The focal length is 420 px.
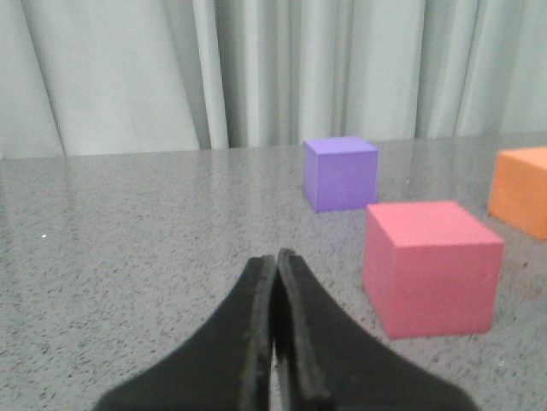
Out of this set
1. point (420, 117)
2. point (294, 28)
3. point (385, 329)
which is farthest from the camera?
point (420, 117)

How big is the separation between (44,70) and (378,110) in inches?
19.63

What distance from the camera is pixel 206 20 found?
594 millimetres

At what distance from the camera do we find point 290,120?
69.3cm

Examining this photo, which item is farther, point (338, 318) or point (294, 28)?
point (294, 28)

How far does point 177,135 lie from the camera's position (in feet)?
2.105

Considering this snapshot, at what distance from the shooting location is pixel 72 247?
13.93 inches

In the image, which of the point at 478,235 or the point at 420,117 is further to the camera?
the point at 420,117

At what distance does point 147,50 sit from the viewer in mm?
596

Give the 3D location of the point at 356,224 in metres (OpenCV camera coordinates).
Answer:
(0.076, 0.035, 0.385)

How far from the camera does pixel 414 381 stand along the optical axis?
6.1 centimetres

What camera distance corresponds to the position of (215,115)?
643 mm

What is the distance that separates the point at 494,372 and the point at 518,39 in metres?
0.652

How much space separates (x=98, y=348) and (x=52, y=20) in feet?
1.644

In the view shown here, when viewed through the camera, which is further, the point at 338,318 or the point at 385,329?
the point at 385,329

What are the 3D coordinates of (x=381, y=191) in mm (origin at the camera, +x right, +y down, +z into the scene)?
(119, 5, 465)

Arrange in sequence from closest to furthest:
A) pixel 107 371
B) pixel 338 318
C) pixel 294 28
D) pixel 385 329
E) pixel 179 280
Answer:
pixel 338 318
pixel 107 371
pixel 385 329
pixel 179 280
pixel 294 28

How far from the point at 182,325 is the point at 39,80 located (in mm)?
488

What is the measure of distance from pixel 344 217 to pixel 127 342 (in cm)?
22.8

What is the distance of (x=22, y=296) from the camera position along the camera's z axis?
0.288 m

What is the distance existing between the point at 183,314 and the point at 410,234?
0.148 meters

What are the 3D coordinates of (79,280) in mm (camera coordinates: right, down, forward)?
(-141, 68, 306)

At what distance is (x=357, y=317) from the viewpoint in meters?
0.261
